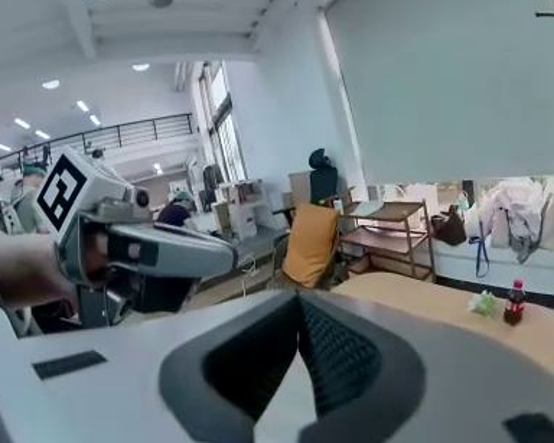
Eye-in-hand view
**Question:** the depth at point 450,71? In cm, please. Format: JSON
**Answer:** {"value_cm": 91}

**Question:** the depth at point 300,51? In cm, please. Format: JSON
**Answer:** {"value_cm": 173}

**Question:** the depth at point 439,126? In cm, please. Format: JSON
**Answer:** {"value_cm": 113}

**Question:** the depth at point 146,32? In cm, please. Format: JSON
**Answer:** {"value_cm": 169}

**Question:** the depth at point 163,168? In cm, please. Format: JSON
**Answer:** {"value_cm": 579}

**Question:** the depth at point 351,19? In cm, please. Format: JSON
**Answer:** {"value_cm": 131}

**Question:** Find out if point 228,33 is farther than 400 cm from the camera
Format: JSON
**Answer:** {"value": false}

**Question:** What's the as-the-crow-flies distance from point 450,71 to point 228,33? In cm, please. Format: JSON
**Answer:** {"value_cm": 259}

